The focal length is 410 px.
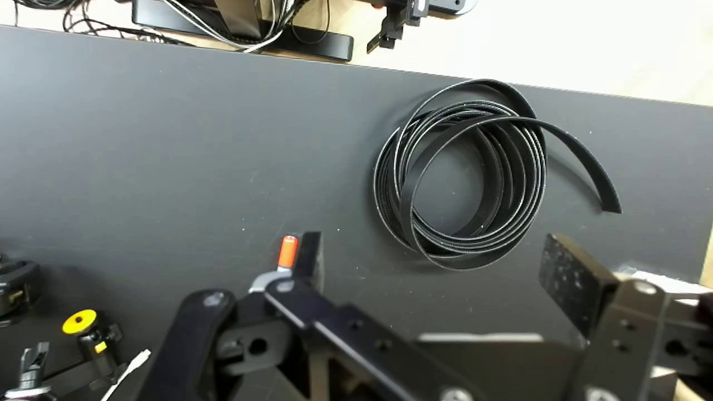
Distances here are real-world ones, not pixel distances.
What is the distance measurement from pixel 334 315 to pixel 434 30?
1.457m

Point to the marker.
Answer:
[288, 252]

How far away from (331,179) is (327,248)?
9.3 cm

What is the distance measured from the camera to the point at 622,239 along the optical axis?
624 millimetres

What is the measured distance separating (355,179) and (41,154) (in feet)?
1.176

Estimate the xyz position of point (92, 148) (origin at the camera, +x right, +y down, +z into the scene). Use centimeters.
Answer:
(-30.4, -6.1, 46.7)

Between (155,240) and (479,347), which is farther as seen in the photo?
(155,240)

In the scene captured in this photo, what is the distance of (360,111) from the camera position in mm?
515

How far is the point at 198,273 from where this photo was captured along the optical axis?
0.514 metres

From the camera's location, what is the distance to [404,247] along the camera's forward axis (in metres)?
0.561

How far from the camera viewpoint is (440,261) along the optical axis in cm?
54.6

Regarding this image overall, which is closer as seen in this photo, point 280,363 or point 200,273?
point 280,363

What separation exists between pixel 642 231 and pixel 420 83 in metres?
0.421

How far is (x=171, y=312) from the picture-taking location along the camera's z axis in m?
0.516

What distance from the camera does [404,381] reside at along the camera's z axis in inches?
2.87

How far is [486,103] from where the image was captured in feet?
1.630

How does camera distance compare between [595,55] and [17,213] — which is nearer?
[17,213]

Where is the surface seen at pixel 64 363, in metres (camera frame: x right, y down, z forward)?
(-0.361, 0.198, 0.502)
